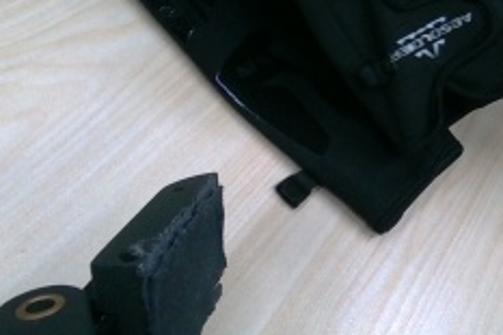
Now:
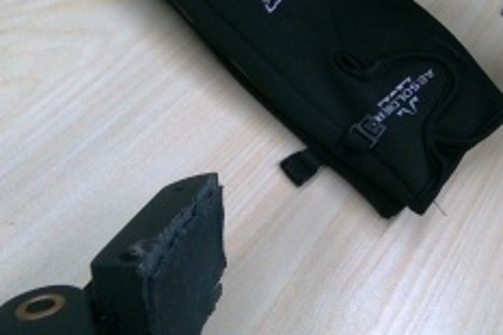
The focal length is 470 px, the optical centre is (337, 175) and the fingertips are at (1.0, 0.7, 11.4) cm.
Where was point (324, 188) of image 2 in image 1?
[318, 209]
